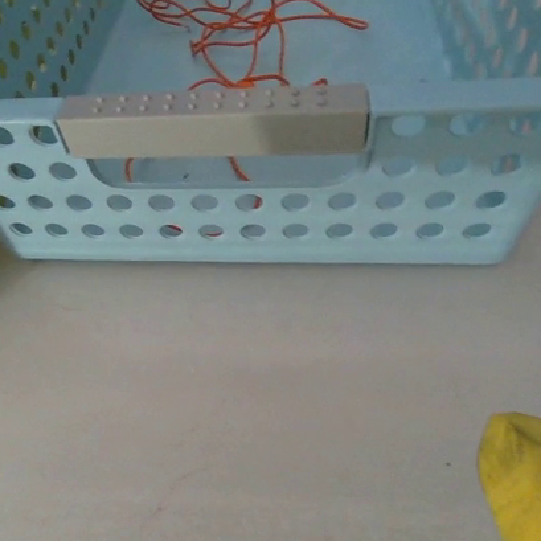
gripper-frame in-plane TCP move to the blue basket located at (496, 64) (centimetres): right: 11, up: 5
